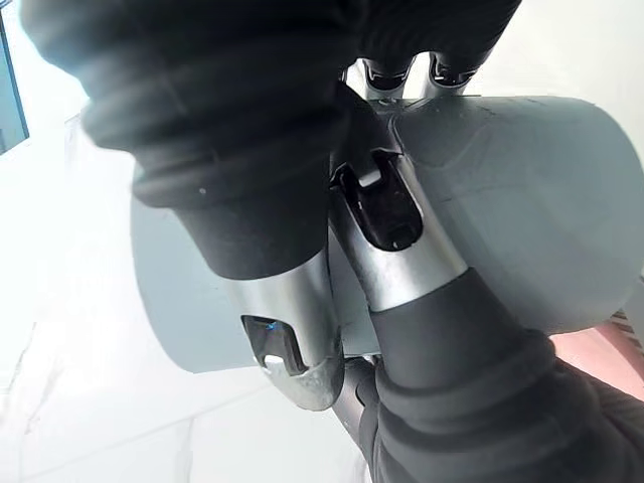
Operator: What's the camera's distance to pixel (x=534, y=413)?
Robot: 5.9 cm
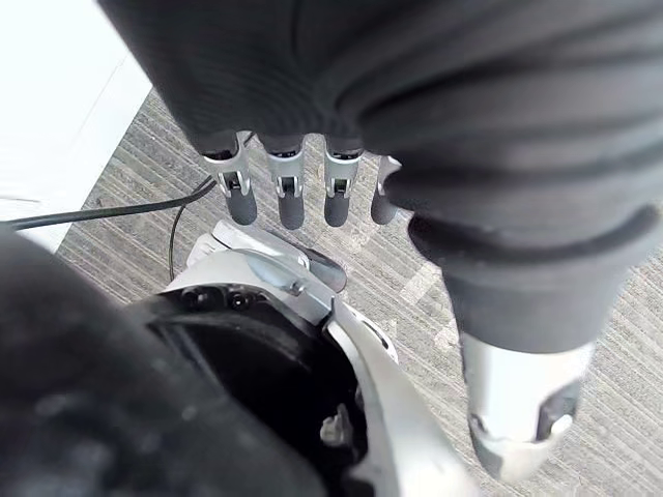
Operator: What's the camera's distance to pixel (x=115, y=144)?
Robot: 72.4 cm
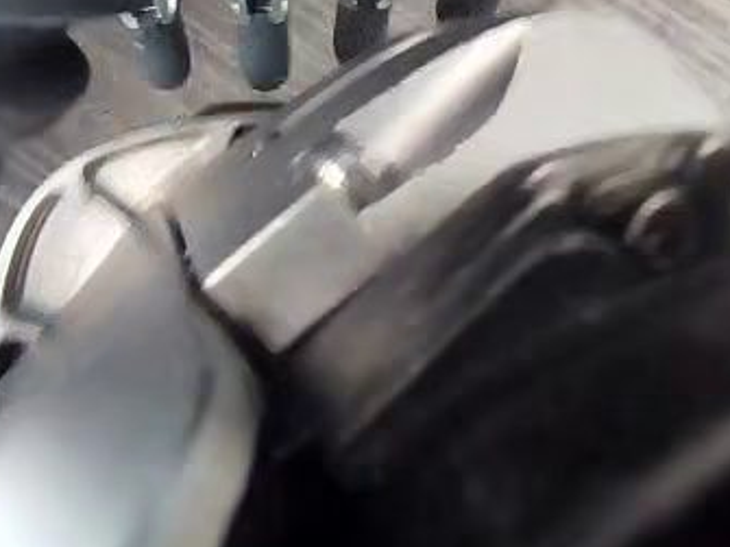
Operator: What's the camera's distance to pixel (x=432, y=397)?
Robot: 8.5 cm
